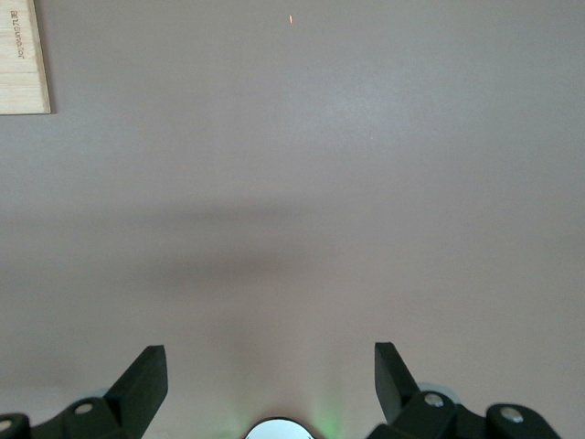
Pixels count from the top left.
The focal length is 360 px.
Of the surface at x=83, y=108 and the surface at x=26, y=401, which has the smaller depth? Answer: the surface at x=83, y=108
How much farther off is the surface at x=282, y=413 than the surface at x=553, y=114? Answer: around 0.140 metres
Which one's nearer, the surface at x=427, y=234 or the surface at x=144, y=374? Answer: the surface at x=144, y=374
How far into the scene is the surface at x=554, y=165, counting from the camera? Answer: around 0.590 metres
I'd like to know the distance between the surface at x=144, y=374 and the surface at x=26, y=401. Answer: around 0.836 metres
Any idea how far the surface at x=553, y=114 is from the surface at x=554, y=165? Answer: around 0.083 metres
Distance of the surface at x=282, y=413 relative to the surface at x=427, y=234? Answer: around 0.457 metres
